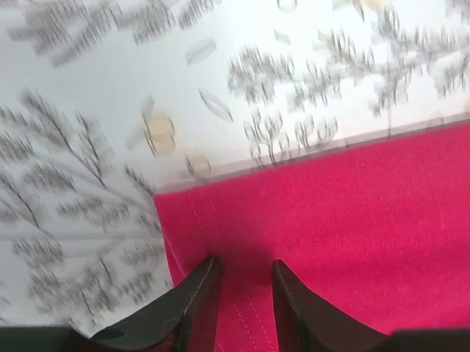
left or right for the cloth located at (419,231)
right
The cloth located at (419,231) is how far from the camera? Use centimetres.
around 15.6 cm
